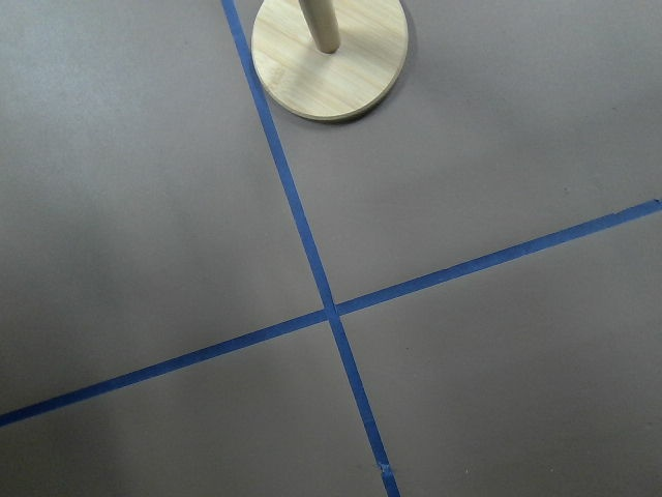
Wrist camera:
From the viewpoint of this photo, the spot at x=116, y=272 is 16.4 in away.
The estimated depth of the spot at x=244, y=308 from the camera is 15.9 in.
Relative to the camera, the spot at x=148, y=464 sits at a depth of 16.3 in.
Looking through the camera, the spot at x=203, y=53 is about 16.0 in away.
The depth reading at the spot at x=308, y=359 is 15.6 in.
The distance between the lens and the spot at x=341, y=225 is 15.5 in.
